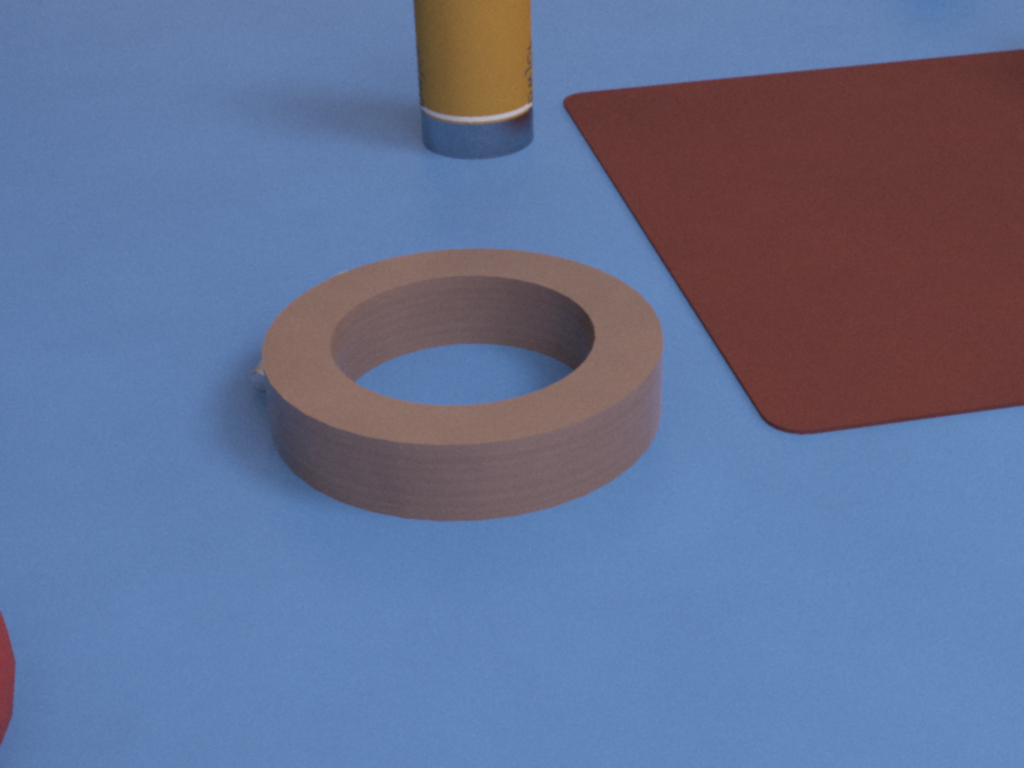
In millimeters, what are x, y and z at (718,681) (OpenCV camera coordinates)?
(47, 67, 351)

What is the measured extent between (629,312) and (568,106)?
230mm

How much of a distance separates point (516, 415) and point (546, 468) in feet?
0.052

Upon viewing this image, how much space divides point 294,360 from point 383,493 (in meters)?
0.052

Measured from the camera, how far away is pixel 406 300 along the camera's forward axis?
47.5 centimetres

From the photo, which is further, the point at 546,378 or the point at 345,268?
the point at 345,268

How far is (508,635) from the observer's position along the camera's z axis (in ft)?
1.203

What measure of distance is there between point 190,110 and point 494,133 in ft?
0.485

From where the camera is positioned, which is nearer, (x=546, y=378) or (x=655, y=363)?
(x=655, y=363)

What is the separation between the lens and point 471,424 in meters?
0.402

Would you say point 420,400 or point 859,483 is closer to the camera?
point 859,483

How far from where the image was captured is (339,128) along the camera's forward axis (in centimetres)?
65.0

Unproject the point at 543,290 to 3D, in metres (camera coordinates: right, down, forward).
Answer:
(0.010, -0.028, 0.469)

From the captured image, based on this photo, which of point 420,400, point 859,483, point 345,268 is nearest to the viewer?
point 859,483

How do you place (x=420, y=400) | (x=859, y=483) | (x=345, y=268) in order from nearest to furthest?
(x=859, y=483) < (x=420, y=400) < (x=345, y=268)

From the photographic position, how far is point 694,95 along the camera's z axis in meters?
0.667

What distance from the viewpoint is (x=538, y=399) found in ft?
1.352

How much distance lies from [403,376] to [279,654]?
129 mm

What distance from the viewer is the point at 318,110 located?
2.196ft

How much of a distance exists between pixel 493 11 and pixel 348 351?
18.7cm

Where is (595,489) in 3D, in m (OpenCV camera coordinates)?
(0.022, 0.028, 0.417)

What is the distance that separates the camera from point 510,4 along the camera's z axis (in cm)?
59.0

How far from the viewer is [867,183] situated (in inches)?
22.90
